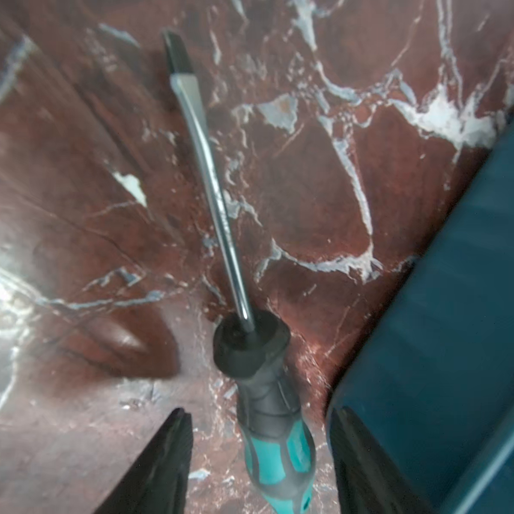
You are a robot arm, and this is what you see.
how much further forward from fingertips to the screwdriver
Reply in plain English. Looks like 10 millimeters.
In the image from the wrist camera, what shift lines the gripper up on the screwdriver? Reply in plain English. Shift it 3 millimeters to the left and 24 millimeters up.
